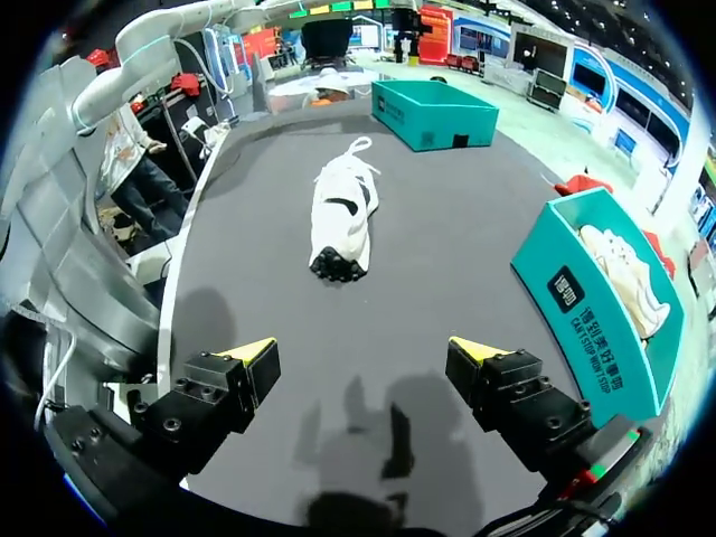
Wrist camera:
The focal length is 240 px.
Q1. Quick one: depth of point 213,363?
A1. Depth: 7.0 centimeters.

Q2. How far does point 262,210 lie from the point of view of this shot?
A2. The depth is 47.9 centimeters.

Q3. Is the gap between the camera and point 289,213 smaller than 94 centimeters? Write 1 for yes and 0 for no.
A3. 1

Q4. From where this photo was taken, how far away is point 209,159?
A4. Around 71.2 centimeters.

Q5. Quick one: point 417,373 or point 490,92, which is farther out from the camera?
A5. The more distant is point 490,92.

